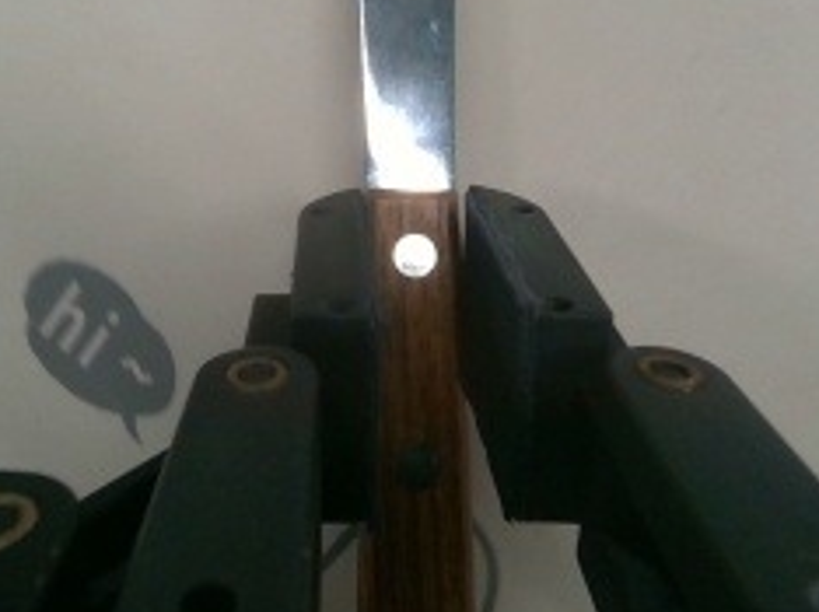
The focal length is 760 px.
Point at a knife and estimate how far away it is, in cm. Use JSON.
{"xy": [414, 543], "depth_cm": 8.6}
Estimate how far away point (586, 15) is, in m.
0.127
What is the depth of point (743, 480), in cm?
5.6
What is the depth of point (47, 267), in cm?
13.2
